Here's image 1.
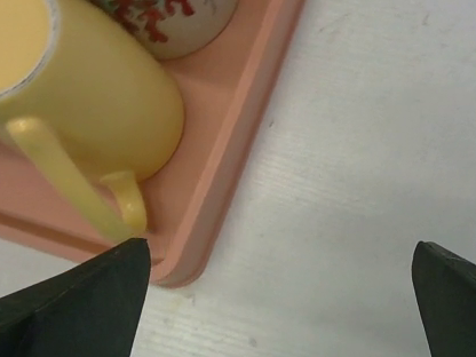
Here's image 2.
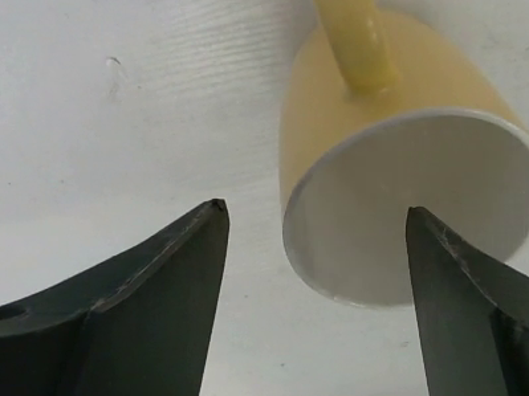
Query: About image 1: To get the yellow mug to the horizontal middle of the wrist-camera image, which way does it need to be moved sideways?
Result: right
